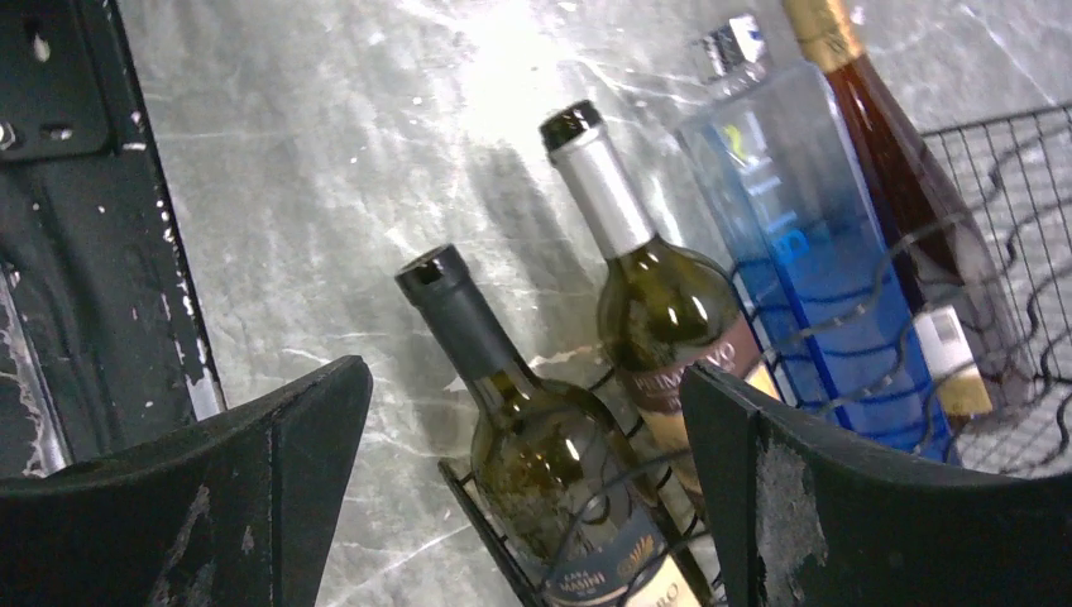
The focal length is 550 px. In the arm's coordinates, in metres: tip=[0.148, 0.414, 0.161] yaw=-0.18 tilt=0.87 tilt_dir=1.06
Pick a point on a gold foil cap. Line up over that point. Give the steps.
Gold foil cap: pixel (832, 44)
Spot straight below the gripper: (454, 332)
Offset right in the image ≈ 0.218 m
Offset up in the image ≈ 0.155 m
Image right, in the arm's axes = (cos(yaw), sin(yaw)) = (cos(-0.18), sin(-0.18)) = (0.984, -0.179)
Image up, in the arm's axes = (-sin(yaw), cos(yaw)) = (0.179, 0.984)
Move = offset right × image right + offset up × image up = 0.218 × (0.984, -0.179) + 0.155 × (0.179, 0.984) = (0.242, 0.113) m
New position = tip + move = (0.148, 0.414) + (0.242, 0.113) = (0.390, 0.527) m
Distance to move = √(0.242² + 0.113²) = 0.267 m
Lined up before the move (within 0.02 m)? 0.267 ≥ 0.02, so no
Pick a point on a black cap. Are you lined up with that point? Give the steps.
Black cap: pixel (578, 119)
Spot straight below the gripper: (454, 332)
Offset right in the image ≈ 0.052 m
Offset up in the image ≈ 0.093 m
Image right, in the arm's axes = (cos(yaw), sin(yaw)) = (cos(-0.18), sin(-0.18)) = (0.984, -0.179)
Image up, in the arm's axes = (-sin(yaw), cos(yaw)) = (0.179, 0.984)
Move = offset right × image right + offset up × image up = 0.052 × (0.984, -0.179) + 0.093 × (0.179, 0.984) = (0.068, 0.082) m
New position = tip + move = (0.148, 0.414) + (0.068, 0.082) = (0.216, 0.496) m
Distance to move = √(0.068² + 0.082²) = 0.107 m
Lined up (within 0.02 m)? 0.107 ≥ 0.02, so no
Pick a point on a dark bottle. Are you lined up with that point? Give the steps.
Dark bottle: pixel (966, 329)
Spot straight below the gripper: (454, 332)
Offset right in the image ≈ 0.312 m
Offset up in the image ≈ -0.008 m
Image right, in the arm's axes = (cos(yaw), sin(yaw)) = (cos(-0.18), sin(-0.18)) = (0.984, -0.179)
Image up, in the arm's axes = (-sin(yaw), cos(yaw)) = (0.179, 0.984)
Move = offset right × image right + offset up × image up = 0.312 × (0.984, -0.179) + (-0.008) × (0.179, 0.984) = (0.306, -0.064) m
New position = tip + move = (0.148, 0.414) + (0.306, -0.064) = (0.454, 0.350) m
Distance to move = √(0.306² + (-0.064)²) = 0.313 m
Lined up (within 0.02 m)? 0.313 ≥ 0.02, so no
